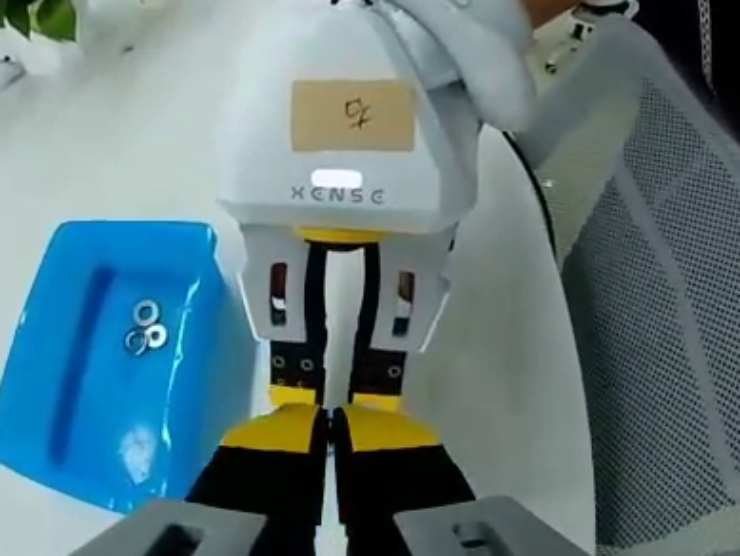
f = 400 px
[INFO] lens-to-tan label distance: 84 mm
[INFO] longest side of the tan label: 26 mm
